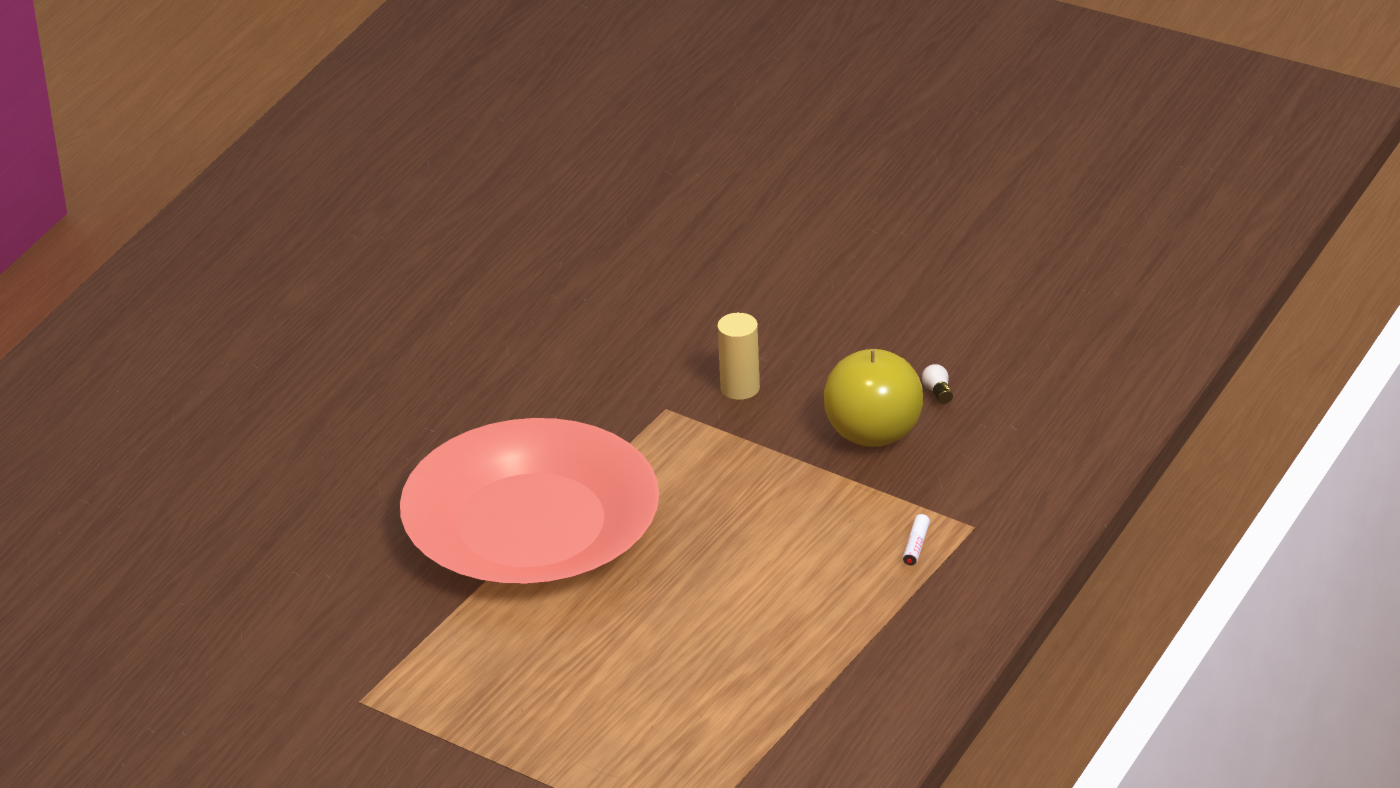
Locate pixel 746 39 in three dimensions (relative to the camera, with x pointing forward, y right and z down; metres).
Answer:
(3.438, 0.038, -0.287)

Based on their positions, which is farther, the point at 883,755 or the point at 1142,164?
the point at 1142,164

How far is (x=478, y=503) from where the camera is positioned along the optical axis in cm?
297.9

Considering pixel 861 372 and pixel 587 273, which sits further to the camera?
pixel 587 273

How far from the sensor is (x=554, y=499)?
297.9cm

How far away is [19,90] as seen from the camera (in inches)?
182.80

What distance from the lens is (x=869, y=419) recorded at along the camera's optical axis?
298.0 centimetres

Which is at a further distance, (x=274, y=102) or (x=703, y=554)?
(x=274, y=102)

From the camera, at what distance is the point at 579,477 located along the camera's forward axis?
3.00 meters

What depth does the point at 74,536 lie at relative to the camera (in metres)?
2.98

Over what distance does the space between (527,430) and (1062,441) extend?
1.246ft

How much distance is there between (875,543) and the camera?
293.5 centimetres

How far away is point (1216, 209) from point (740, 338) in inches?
16.72

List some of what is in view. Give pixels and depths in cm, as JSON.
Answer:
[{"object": "battery", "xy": [916, 540], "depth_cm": 291.9}, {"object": "cylinder", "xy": [738, 355], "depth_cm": 304.3}]

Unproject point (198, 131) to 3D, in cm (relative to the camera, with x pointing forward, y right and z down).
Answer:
(492.1, -58.1, -30.4)

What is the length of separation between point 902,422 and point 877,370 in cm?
4.1

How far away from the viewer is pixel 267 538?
9.729 feet

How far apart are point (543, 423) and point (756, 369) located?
162mm
